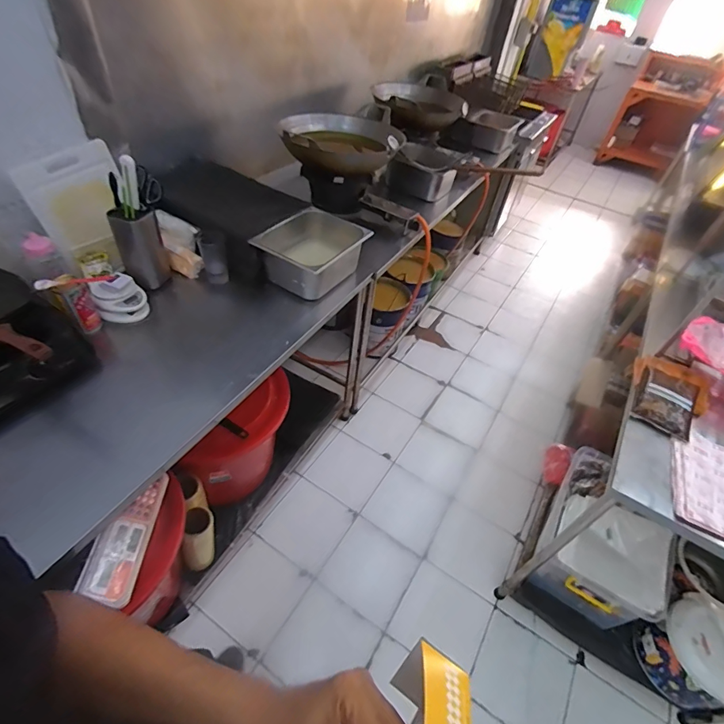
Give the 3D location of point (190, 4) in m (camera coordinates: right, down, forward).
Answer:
(-0.532, -1.106, 1.269)

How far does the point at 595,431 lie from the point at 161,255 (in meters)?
1.696

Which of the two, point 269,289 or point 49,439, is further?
point 269,289

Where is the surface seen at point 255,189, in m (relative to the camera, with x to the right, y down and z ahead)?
(-0.351, -0.571, 1.357)

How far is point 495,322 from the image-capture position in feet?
8.663

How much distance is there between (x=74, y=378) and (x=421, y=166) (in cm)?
152.8

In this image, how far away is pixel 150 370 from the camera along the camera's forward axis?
1.005 meters

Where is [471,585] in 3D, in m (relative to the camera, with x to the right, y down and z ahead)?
(0.398, 0.815, 1.494)

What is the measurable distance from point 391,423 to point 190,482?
1047mm

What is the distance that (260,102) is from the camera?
170.8 cm

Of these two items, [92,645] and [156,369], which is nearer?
[92,645]

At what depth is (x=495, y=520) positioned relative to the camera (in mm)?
1742

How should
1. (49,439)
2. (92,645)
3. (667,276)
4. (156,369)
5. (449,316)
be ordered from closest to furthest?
(92,645)
(49,439)
(156,369)
(667,276)
(449,316)

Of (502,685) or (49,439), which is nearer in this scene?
(49,439)

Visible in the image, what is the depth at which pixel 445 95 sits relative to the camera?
1.878 metres

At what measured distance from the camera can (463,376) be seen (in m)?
2.315

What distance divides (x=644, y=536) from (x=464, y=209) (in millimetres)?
2095

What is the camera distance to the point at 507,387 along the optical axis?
2.275m

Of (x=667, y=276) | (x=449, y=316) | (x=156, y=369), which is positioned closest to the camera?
(x=156, y=369)

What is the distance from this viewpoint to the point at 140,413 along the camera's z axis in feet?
3.229

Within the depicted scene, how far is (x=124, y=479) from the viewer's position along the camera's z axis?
0.995 meters

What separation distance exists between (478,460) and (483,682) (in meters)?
0.876

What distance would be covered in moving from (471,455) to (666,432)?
102.6 cm
